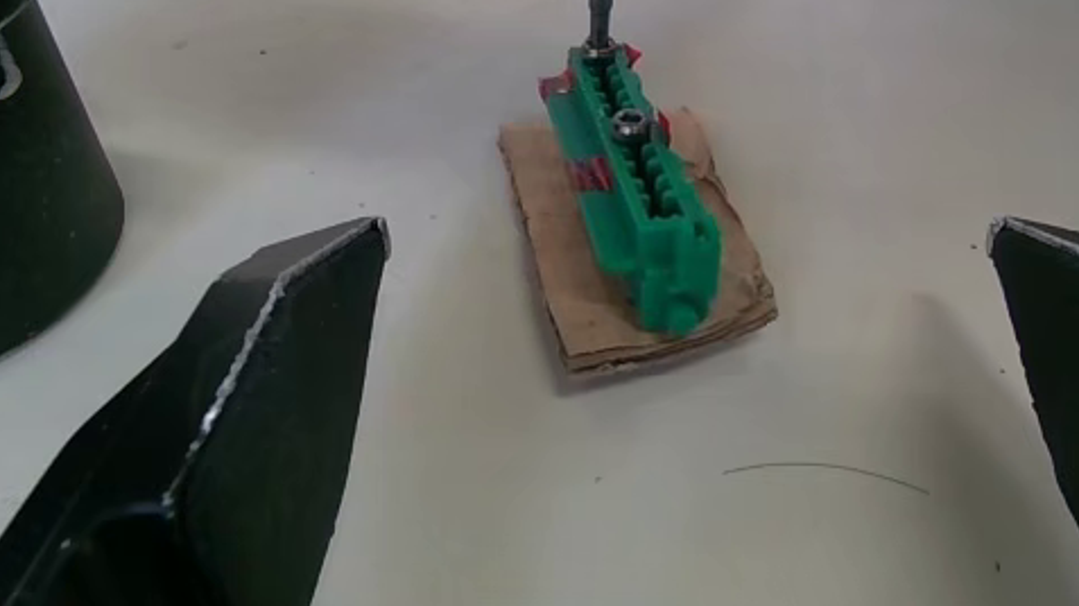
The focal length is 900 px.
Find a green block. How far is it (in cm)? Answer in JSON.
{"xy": [650, 222], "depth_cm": 10.3}
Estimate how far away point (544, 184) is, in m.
0.127
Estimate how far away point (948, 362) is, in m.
0.108
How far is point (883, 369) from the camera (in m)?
0.107
